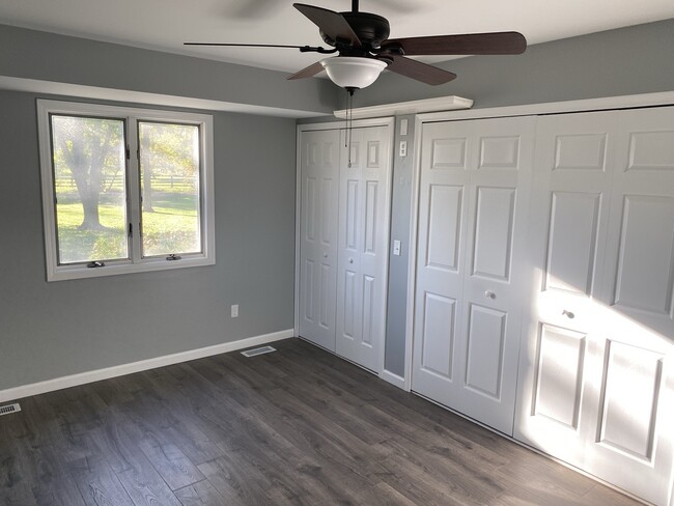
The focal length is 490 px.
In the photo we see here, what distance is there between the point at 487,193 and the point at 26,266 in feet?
10.5

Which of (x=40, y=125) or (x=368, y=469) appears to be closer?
(x=368, y=469)

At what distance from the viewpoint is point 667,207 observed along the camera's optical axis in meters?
2.38

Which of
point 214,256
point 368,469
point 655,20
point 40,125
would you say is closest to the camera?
point 655,20

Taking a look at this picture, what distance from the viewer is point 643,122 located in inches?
95.7

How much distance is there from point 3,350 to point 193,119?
2220 millimetres

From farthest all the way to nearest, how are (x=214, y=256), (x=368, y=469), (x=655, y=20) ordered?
1. (x=214, y=256)
2. (x=368, y=469)
3. (x=655, y=20)

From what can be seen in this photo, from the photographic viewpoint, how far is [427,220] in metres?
3.55

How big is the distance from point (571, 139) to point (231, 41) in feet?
6.89

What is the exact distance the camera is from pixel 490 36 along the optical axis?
5.35 feet

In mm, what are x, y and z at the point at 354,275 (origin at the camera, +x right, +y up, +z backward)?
(149, -194, -4254)

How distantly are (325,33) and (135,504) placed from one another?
2.37m

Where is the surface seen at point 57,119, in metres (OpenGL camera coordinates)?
(-2.00, 0.95, -3.49)

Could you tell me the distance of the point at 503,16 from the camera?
7.79 ft

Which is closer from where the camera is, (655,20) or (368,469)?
(655,20)

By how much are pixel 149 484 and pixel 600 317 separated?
2601mm

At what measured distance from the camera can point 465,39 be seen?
1687 millimetres

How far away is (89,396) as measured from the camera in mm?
3580

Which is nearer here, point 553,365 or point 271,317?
point 553,365

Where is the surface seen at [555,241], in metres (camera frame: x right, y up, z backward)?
(1.26, 0.07, -2.83)

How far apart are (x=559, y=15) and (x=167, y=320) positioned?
3537 millimetres

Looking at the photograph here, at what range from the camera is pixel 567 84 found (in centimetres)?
272

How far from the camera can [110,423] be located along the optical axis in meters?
3.22
